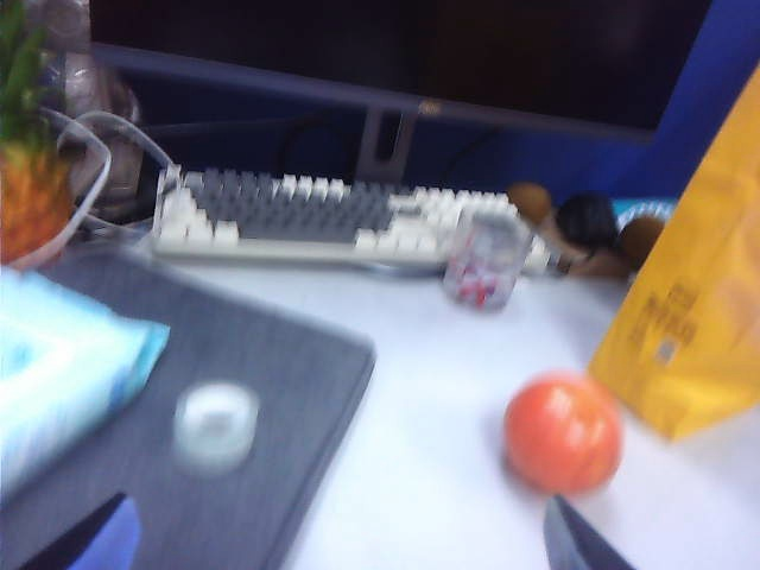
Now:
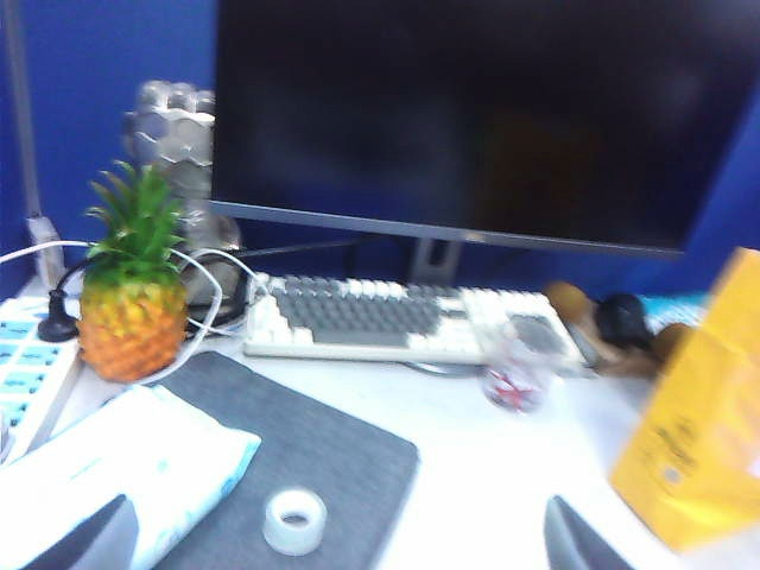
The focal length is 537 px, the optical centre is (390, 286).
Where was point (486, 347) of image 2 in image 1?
[444, 243]
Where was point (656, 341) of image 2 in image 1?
[623, 237]
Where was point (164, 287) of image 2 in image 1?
[32, 149]
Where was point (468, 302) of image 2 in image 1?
[421, 199]
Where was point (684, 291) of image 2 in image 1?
[649, 195]
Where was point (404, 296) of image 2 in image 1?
[348, 191]
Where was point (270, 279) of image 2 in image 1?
[183, 170]
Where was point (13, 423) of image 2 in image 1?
out of view
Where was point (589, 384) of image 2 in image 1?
[556, 284]
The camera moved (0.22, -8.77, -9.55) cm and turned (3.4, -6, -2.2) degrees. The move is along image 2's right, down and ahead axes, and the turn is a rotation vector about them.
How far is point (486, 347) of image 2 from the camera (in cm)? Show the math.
Match in image 1: (444, 243)
Lens distortion: small
Without the rotation = (444, 243) rotated by (-3.4, 6, 2.2) degrees = (502, 278)
Disparity in y = 278 - 347 = -69 px
Pixels from centre = 278 - 286 = -8 px
Depth = (focal length * move down - pixels from centre * move ahead) / disparity = (537 * (-8.77) - (-8) * (-9.55)) / (-69) = (-4709.49 - 76.4) / (-69) = -4785.89 / (-69) = 69.4 cm
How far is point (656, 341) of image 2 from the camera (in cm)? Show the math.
Match in image 1: (623, 237)
Lens distortion: small
Without the rotation = (623, 237) rotated by (-3.4, 6, 2.2) degrees = (694, 278)
Disparity in y = 278 - 341 = -63 px
Pixels from centre = 278 - 286 = -8 px
Depth = (focal length * move down - pixels from centre * move ahead) / disparity = (537 * (-8.77) - (-8) * (-9.55)) / (-63) = (-4709.49 - 76.4) / (-63) = -4785.89 / (-63) = 76.0 cm
